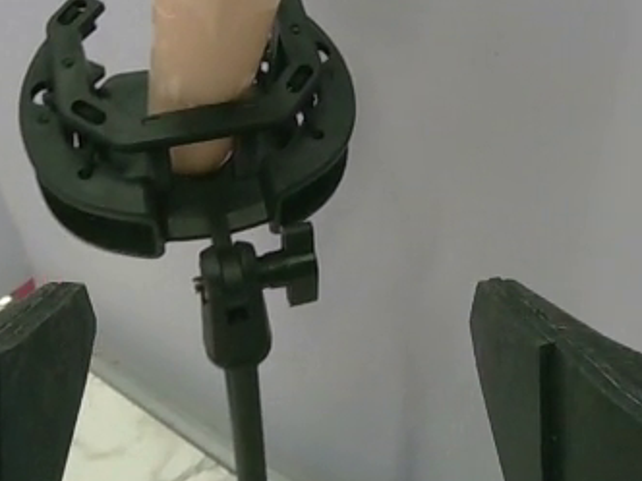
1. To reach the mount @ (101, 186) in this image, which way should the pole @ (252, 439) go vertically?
up
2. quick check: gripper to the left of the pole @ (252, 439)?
No
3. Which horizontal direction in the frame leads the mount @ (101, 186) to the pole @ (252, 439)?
right
